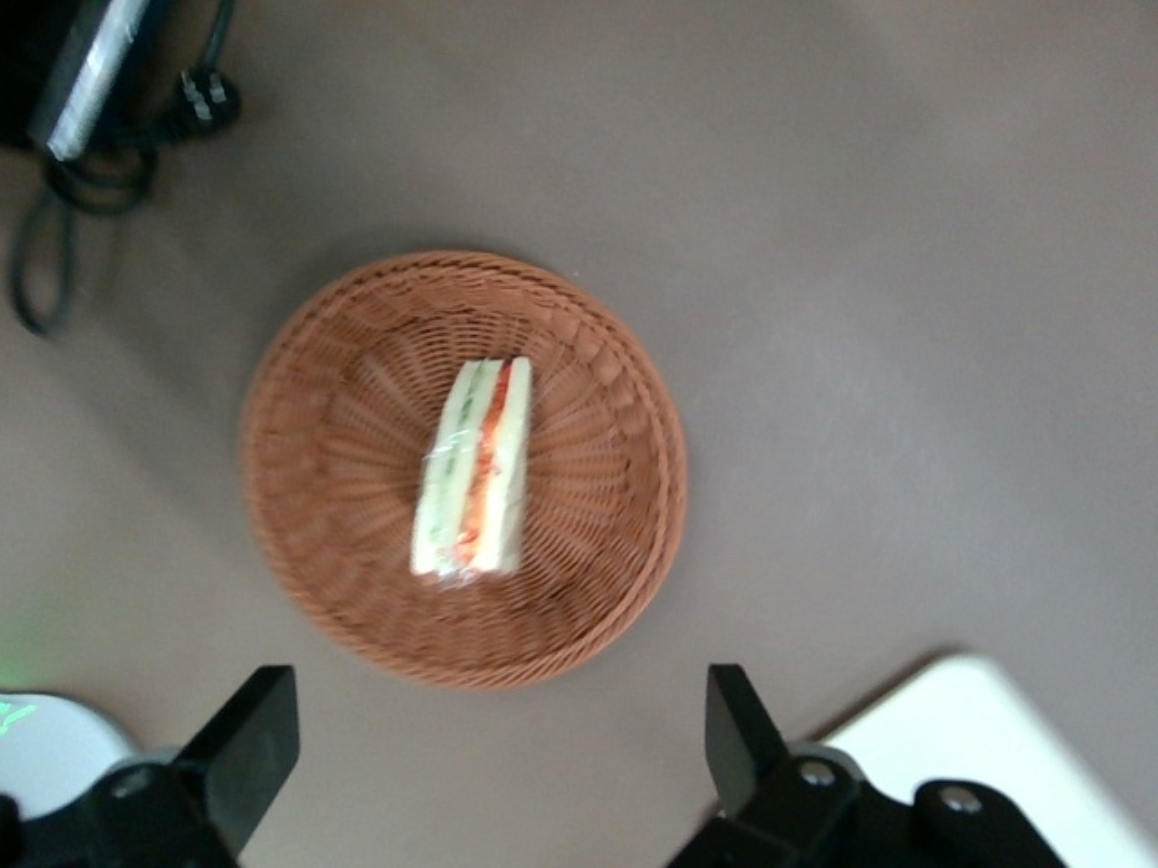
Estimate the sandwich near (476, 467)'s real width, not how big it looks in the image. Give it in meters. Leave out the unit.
0.062
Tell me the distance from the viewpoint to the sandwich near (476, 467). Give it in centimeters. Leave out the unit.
41.2
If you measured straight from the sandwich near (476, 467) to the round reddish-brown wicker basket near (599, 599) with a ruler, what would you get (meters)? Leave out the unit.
0.137
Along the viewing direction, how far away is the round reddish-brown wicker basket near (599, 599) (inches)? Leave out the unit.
18.9
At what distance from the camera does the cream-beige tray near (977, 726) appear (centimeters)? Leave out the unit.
52.3
